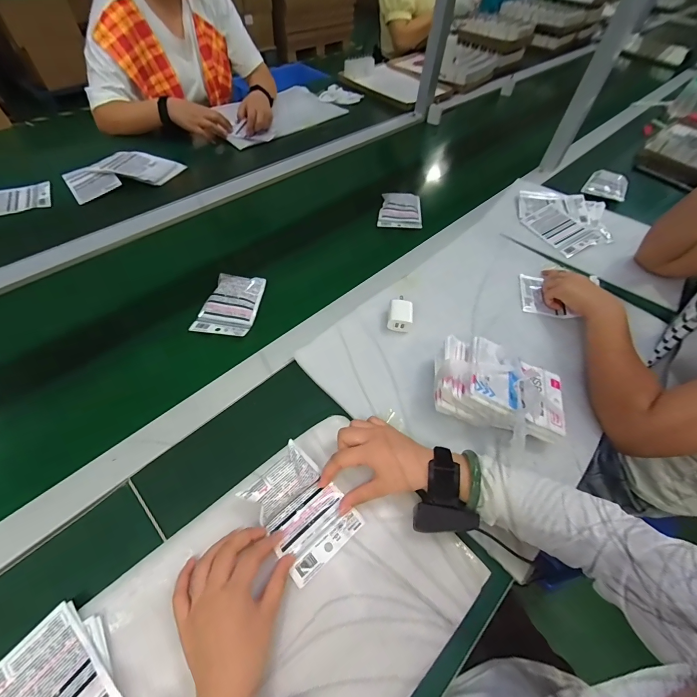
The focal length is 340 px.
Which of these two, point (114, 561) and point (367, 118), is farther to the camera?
point (367, 118)

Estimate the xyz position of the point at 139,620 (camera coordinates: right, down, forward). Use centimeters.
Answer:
(-21.2, 27.5, 34.6)

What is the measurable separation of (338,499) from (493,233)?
63.0 centimetres

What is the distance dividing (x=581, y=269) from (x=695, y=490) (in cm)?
43.3

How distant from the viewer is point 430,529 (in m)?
0.394

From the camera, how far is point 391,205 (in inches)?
30.98

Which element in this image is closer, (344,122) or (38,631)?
(38,631)

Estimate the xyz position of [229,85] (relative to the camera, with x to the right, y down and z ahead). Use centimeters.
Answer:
(-37.4, -82.7, 107.7)

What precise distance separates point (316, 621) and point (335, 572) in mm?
47

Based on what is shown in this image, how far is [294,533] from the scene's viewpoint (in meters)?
0.395

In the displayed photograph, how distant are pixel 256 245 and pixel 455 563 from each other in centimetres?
72.7

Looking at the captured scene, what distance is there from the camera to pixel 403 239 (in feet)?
2.446

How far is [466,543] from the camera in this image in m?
0.403

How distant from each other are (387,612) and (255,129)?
108.8 centimetres

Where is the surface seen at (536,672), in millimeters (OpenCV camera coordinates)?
(221, 382, 403)

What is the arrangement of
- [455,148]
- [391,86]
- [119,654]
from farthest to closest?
[455,148] → [391,86] → [119,654]

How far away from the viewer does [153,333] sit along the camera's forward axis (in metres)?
0.551

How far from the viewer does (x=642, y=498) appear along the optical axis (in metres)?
0.627

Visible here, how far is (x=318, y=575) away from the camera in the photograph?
0.375 meters

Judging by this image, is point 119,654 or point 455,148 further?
point 455,148

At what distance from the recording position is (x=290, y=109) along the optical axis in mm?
1009

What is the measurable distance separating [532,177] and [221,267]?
89.1 centimetres

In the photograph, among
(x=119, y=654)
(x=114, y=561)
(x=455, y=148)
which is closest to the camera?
(x=119, y=654)
